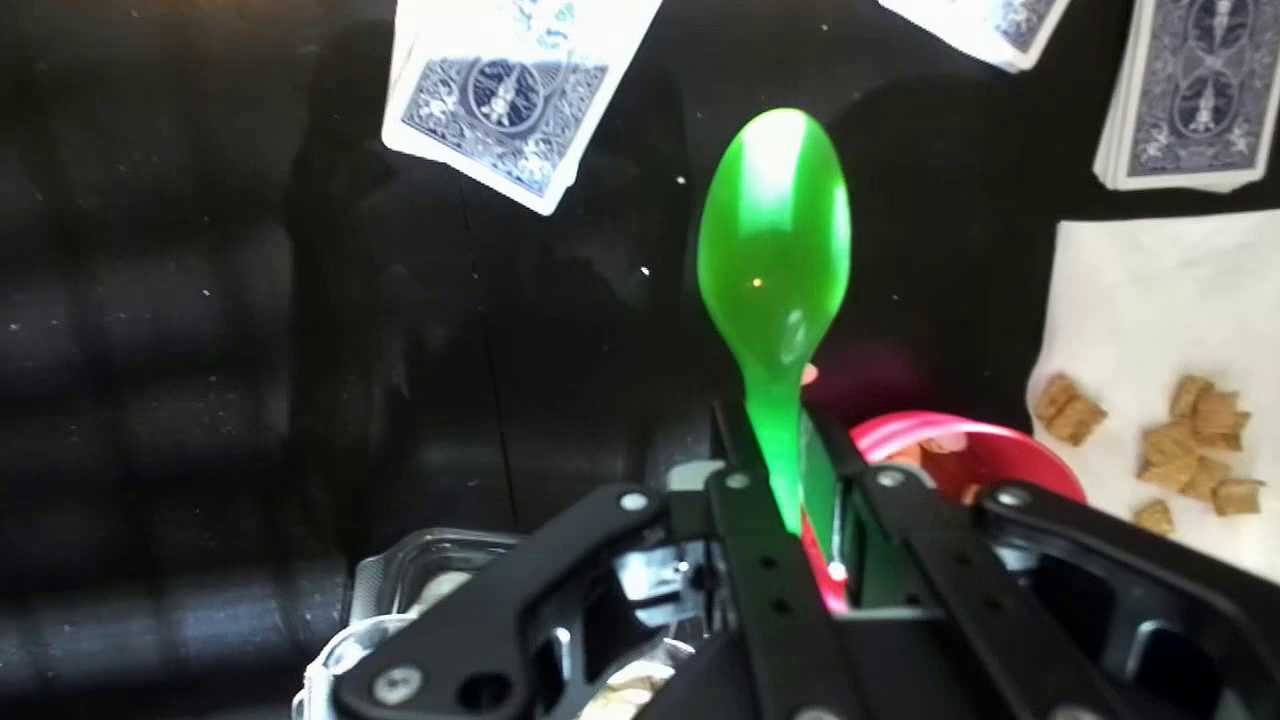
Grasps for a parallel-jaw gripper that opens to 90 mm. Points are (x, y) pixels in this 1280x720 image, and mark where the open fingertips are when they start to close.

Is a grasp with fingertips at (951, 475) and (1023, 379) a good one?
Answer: Yes

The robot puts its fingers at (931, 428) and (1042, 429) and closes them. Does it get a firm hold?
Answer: No

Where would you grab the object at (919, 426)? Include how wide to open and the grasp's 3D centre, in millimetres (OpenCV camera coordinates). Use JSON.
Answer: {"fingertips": [[948, 468], [998, 371]], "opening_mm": 44, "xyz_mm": [132, 22, 296]}

